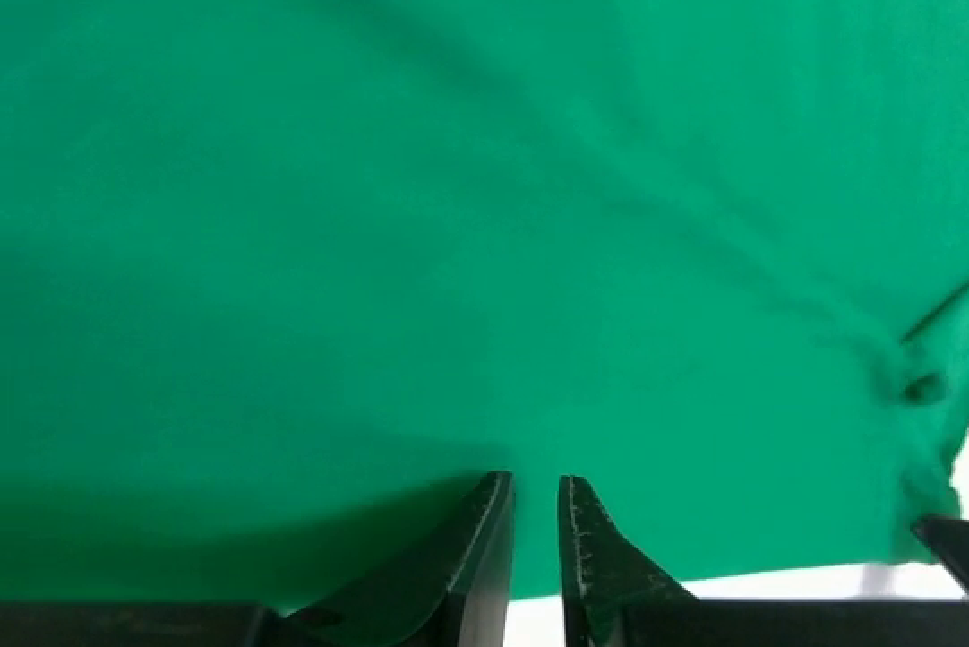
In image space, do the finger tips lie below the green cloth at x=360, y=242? Yes.
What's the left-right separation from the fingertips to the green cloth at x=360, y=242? 3.1 cm left.
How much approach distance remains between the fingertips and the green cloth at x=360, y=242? About 2.3 cm.
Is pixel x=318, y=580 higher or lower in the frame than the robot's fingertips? Lower.
